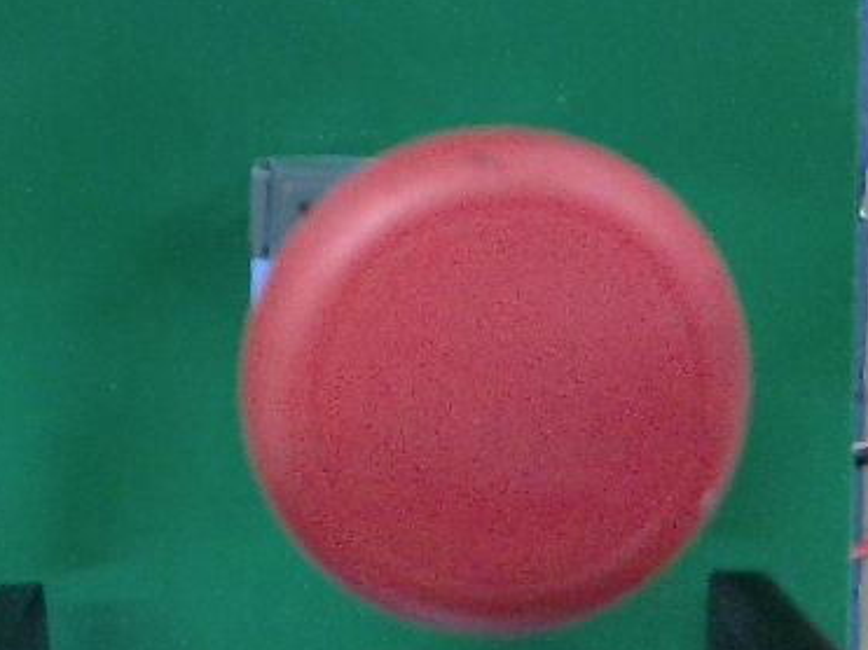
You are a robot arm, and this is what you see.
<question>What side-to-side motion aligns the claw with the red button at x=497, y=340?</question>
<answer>0.013 metres right.</answer>
